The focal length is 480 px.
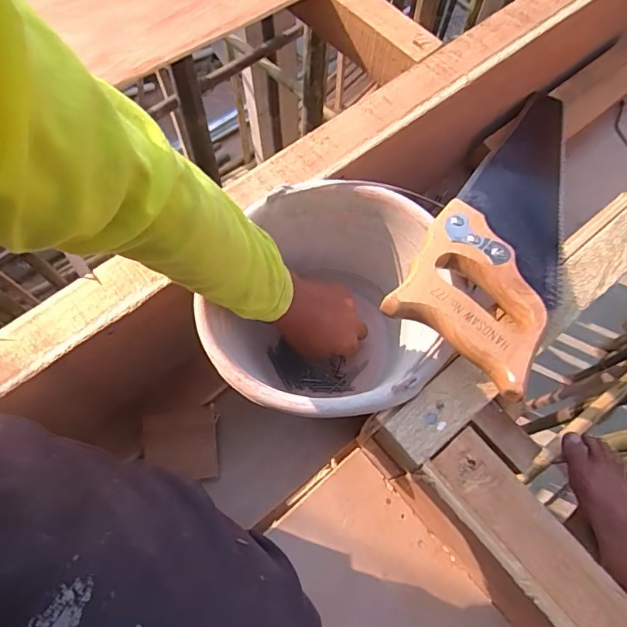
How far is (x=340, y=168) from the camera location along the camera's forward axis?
1.677 ft

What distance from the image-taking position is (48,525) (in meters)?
0.226

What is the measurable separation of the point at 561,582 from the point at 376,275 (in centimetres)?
34.8

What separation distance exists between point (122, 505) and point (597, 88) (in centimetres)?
86.2

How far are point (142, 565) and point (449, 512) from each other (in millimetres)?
263

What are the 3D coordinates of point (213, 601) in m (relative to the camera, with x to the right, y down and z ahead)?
(-0.045, 0.131, 0.217)

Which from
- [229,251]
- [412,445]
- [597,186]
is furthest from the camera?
[597,186]

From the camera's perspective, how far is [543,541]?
0.369m

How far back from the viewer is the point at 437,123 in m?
0.573

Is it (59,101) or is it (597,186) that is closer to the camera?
(59,101)

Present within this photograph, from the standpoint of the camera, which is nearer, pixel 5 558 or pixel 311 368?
pixel 5 558

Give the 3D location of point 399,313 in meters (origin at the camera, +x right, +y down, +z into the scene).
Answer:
(0.069, 0.000, 0.381)

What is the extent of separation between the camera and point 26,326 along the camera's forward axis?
444 mm

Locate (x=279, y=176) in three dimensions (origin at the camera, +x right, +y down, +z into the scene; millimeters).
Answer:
(-36, -145, 507)

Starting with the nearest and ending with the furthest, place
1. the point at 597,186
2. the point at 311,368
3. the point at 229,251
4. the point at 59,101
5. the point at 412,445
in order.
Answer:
the point at 59,101, the point at 229,251, the point at 412,445, the point at 311,368, the point at 597,186

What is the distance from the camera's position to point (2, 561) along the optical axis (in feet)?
0.701

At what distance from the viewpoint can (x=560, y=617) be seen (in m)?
0.350

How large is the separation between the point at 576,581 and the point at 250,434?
359 millimetres

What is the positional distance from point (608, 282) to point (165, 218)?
40.7 centimetres

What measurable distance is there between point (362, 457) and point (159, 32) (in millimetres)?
555

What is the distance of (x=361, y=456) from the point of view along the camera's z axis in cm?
56.0

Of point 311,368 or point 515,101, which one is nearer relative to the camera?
point 311,368

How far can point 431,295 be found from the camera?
1.241 feet
